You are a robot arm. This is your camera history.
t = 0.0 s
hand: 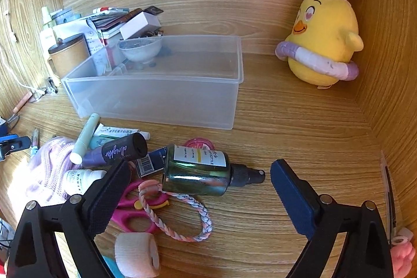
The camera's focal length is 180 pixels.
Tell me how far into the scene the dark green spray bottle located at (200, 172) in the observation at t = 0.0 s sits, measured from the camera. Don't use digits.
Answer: thirteen centimetres
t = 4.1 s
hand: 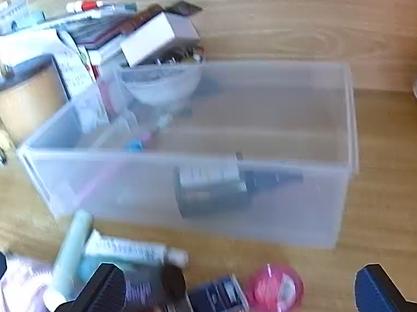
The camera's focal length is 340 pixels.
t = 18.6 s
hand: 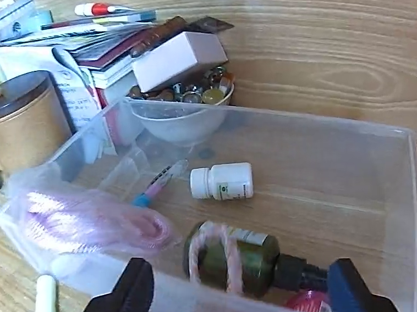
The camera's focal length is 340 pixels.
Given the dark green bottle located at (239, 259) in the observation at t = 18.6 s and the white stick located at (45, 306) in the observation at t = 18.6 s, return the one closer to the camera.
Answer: the dark green bottle
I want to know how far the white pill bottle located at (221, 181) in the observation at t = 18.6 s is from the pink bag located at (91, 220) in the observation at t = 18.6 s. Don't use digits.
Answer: thirteen centimetres
